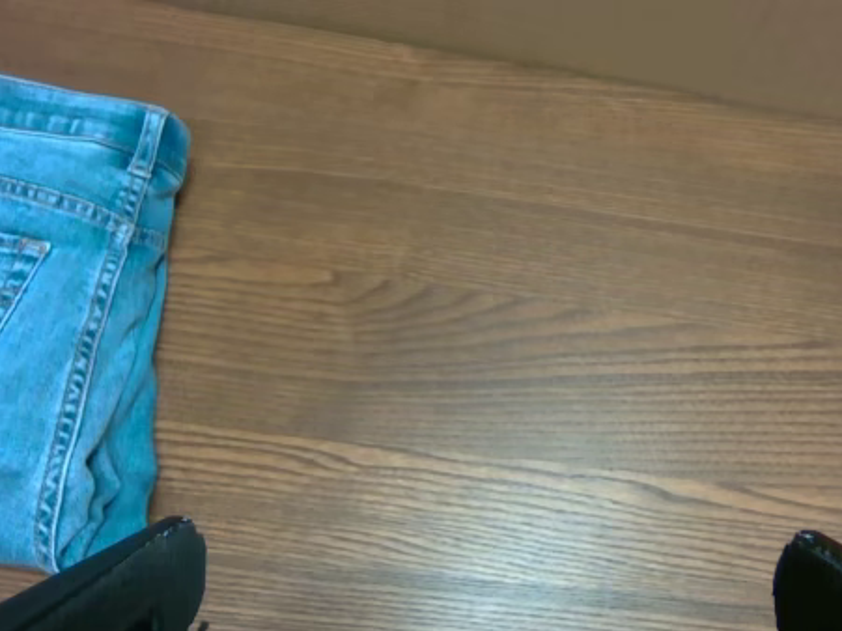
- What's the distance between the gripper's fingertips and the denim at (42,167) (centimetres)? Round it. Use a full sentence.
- The denim at (42,167) sits 42cm from the gripper's fingertips.
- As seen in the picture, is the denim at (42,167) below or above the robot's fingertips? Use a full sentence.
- In the picture, the denim at (42,167) is above the robot's fingertips.
